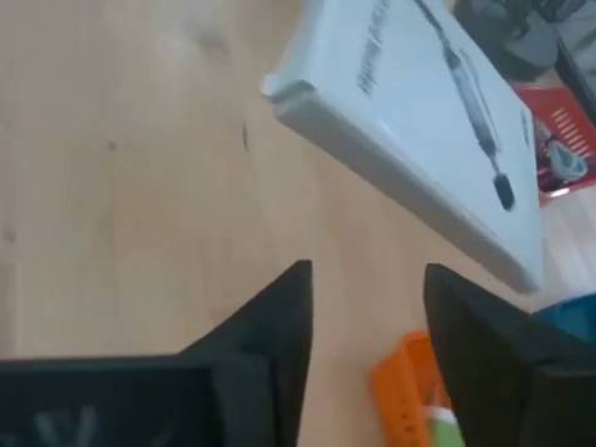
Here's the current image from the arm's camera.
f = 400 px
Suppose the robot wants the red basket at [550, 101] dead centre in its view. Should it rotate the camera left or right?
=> right
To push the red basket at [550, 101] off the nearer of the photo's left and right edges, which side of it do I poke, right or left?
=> left
